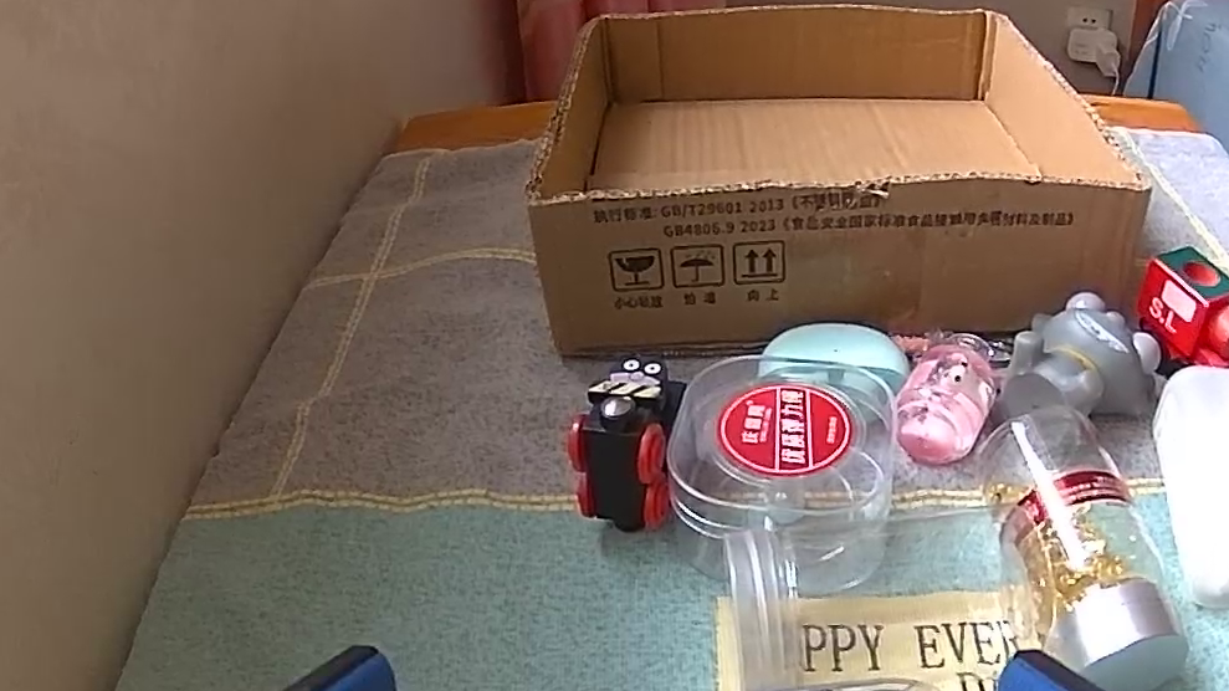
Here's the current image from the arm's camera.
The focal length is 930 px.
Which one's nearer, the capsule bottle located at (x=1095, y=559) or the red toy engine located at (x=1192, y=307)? the capsule bottle
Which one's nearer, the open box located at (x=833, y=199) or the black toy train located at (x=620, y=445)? the black toy train
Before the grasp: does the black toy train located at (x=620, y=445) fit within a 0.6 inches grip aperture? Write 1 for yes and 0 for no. 0
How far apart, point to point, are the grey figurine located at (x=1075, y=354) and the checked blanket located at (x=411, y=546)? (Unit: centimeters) 25.9 centimeters
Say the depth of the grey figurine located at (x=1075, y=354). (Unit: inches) 13.2 inches
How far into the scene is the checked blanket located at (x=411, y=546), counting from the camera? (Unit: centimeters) 32.5 centimeters
